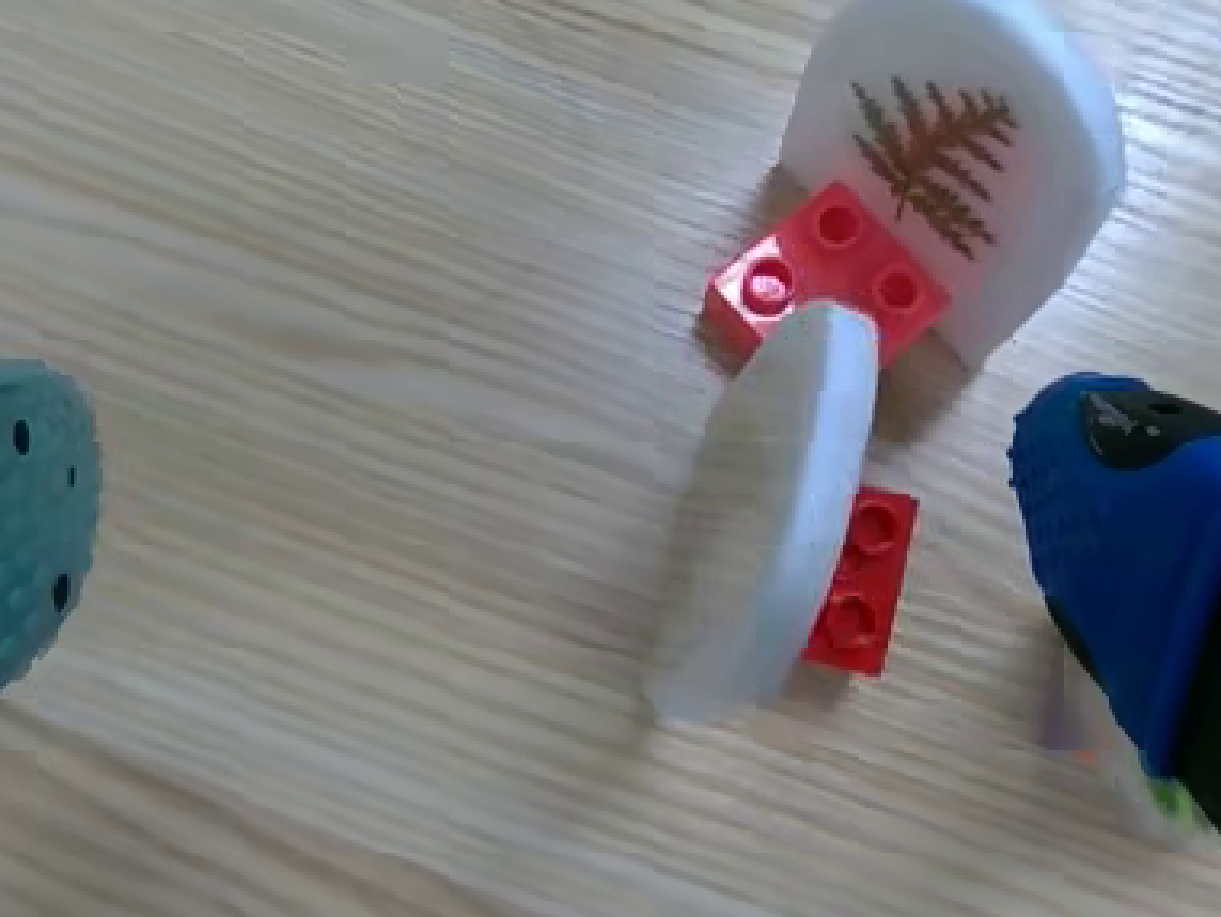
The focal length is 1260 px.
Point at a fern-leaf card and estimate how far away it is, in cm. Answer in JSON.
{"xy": [950, 100], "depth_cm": 19.3}
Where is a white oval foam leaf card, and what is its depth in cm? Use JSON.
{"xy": [757, 553], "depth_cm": 16.0}
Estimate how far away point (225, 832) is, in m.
0.226
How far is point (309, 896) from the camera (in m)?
0.225
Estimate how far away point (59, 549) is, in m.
0.110
